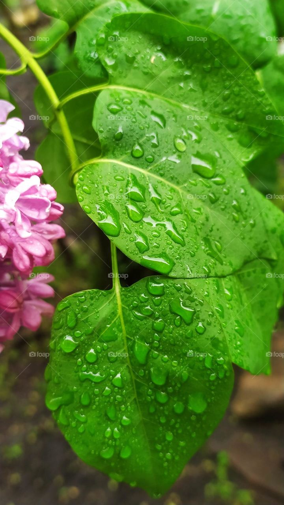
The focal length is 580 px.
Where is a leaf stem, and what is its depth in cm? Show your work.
Pixel: (83, 93)
Edge pixels: (59, 104), (107, 84)
Size in pixels = sqrt((107 - 59)^2 + (104 - 84)^2) = 52 px
Real size: about 1.6 cm
Distance from the camera = focal length * real size / size in pixels = 580 * 1.6 / 52 = 17.8 cm
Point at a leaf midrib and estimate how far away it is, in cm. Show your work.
Pixel: (129, 363)
Edge pixels: (115, 278), (154, 481)
Size in pixels = sqrt((154 - 115)^2 + (481 - 278)^2) = 207 px
Real size: about 5.8 cm
Distance from the camera = focal length * real size / size in pixels = 580 * 5.8 / 207 = 16.3 cm
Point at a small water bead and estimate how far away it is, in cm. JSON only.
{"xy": [109, 219], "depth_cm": 15.3}
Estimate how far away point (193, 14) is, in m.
0.205
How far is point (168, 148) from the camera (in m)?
0.168
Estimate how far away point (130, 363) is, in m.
0.161
